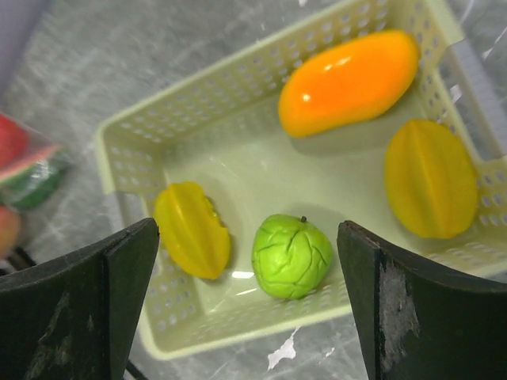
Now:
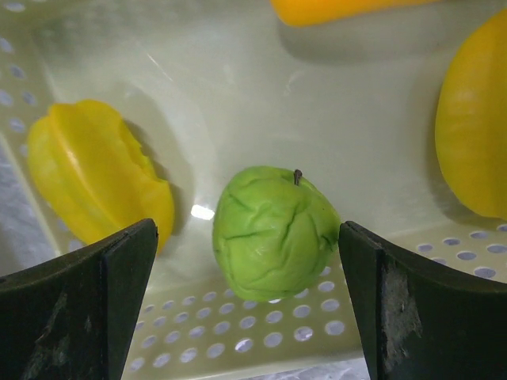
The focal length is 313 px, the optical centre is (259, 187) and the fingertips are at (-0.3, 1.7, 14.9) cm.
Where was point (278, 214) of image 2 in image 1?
[285, 233]
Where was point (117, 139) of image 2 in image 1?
[200, 202]
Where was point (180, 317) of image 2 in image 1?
[229, 324]
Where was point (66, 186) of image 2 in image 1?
[172, 226]
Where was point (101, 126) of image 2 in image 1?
[192, 195]
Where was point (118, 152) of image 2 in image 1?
[200, 208]
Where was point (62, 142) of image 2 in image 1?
[174, 201]
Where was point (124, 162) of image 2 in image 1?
[203, 214]
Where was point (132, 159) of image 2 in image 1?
[207, 213]
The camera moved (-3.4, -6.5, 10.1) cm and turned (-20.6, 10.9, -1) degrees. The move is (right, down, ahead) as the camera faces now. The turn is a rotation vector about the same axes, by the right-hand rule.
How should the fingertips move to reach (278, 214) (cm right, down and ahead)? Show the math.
Match in image 1: (285, 233)
Lens distortion: small
With the camera's turn undone = (285, 233) rotated by (20.6, -10.9, 1) degrees = (225, 119)
Disparity in y = 119 - 214 = -95 px
Pixels from centre = 119 - 187 = -68 px
Depth = (focal length * move down - pixels from centre * move ahead) / disparity = (313 * (-6.5) - (-68) * 10.1) / (-95) = (-2034.5 - (-686.8)) / (-95) = -1347.7 / (-95) = 14.2 cm
Right of the camera = (x - centre x) * depth / focal length = (278 - 259) * 14.2 / 313 = 0.9 cm
Down from the camera = (y - centre y) * depth / focal length = (214 - 187) * 14.2 / 313 = 1.2 cm
From the fingertips = (right, down, depth) - fingertips = (0.9, 1.2, 14.2) - (-0.3, 1.7, 14.9) = (1.2, -0.5, -0.7) cm
If I closed now, would that point be between the fingertips? yes
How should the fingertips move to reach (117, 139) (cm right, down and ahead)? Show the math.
Match in image 1: (200, 202)
Lens distortion: small
With the camera's turn undone = (200, 202) rotated by (20.6, -10.9, 1) degrees = (130, 81)
Disparity in y = 81 - 139 = -58 px
Pixels from centre = 81 - 187 = -106 px
Depth = (focal length * move down - pixels from centre * move ahead) / disparity = (313 * (-6.5) - (-106) * 10.1) / (-58) = (-2034.5 - (-1070.6)) / (-58) = -963.9 / (-58) = 16.6 cm
Right of the camera = (x - centre x) * depth / focal length = (117 - 259) * 16.6 / 313 = -7.5 cm
Down from the camera = (y - centre y) * depth / focal length = (139 - 187) * 16.6 / 313 = -2.5 cm
From the fingertips = (right, down, depth) - fingertips = (-7.5, -2.5, 16.6) - (-0.3, 1.7, 14.9) = (-7.2, -4.2, 1.7) cm
If I closed now, would that point be between the fingertips? no
